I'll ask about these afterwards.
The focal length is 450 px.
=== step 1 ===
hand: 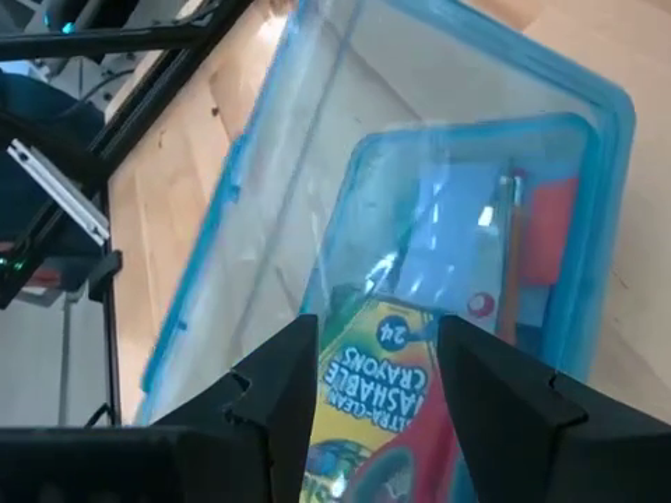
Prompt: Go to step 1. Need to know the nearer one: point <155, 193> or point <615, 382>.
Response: point <615, 382>

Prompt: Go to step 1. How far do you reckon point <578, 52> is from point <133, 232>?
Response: 43.6cm

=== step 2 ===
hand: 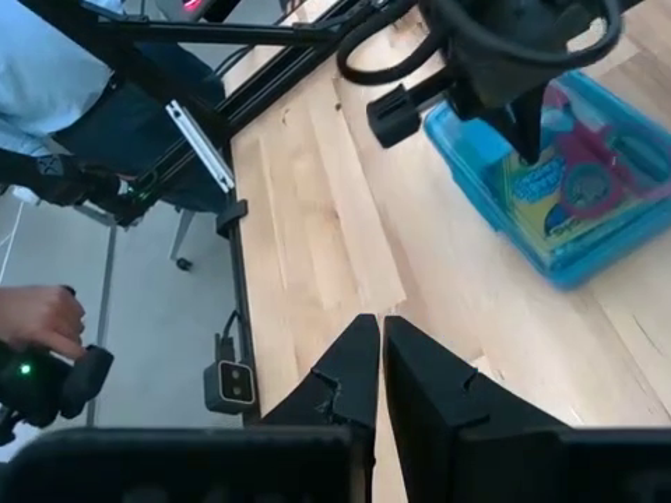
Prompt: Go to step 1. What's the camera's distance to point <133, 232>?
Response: 49.2cm

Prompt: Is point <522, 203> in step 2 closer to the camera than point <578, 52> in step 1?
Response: no

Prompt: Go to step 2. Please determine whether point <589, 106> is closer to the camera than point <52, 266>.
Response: yes

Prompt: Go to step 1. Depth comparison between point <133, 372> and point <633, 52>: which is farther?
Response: point <133, 372>

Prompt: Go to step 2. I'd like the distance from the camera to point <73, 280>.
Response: 279.5cm

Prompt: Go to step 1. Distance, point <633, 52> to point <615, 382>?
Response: 15.6cm

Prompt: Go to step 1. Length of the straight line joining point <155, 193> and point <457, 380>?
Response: 46.3cm

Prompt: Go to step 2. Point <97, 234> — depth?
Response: 285.6cm

